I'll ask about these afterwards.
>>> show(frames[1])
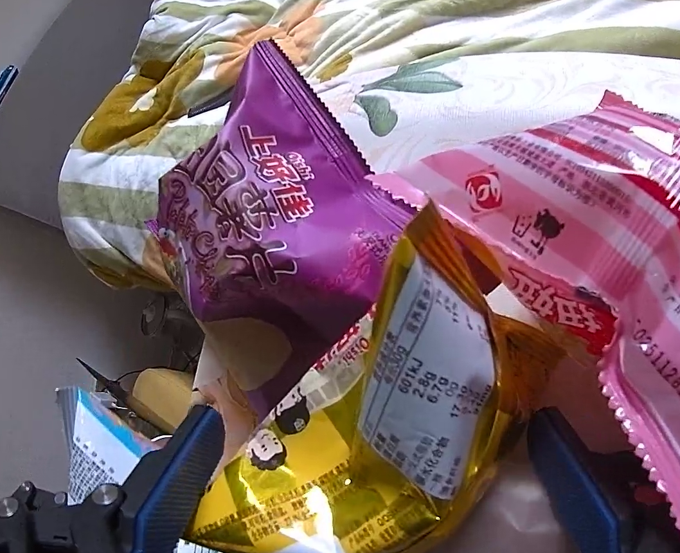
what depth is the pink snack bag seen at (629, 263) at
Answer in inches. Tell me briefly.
2.5 inches or so.
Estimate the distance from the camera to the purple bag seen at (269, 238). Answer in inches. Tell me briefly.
Estimated at 4.3 inches.
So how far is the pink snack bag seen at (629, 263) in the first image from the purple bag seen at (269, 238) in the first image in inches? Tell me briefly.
The distance is about 3.6 inches.
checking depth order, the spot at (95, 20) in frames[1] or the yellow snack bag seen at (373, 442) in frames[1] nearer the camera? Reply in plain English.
The yellow snack bag seen at (373, 442) in frames[1], by the look of it.
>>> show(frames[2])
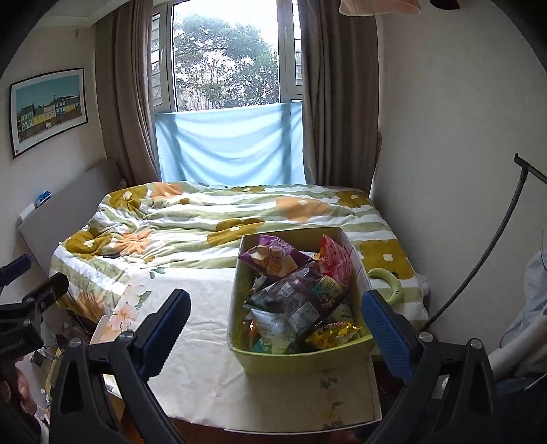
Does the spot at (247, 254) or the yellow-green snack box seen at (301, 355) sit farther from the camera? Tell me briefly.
Probably the spot at (247, 254).
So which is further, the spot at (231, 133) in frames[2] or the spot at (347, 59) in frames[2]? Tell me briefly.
The spot at (231, 133) in frames[2], I'd say.
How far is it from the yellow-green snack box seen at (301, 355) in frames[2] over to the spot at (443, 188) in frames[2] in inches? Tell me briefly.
Around 34.8 inches.
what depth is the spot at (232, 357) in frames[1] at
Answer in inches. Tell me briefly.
Approximately 5.1 inches.
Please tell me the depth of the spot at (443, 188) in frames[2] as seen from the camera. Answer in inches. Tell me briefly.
26.4 inches, roughly.
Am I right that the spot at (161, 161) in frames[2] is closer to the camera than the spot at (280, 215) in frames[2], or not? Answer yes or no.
no
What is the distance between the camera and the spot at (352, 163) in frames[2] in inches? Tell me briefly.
It's about 56.9 inches away.
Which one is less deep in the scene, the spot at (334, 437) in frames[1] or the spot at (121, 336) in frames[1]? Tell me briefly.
Pretty sure it's the spot at (334, 437) in frames[1].
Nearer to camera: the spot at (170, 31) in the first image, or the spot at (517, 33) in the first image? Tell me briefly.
That's the spot at (517, 33) in the first image.
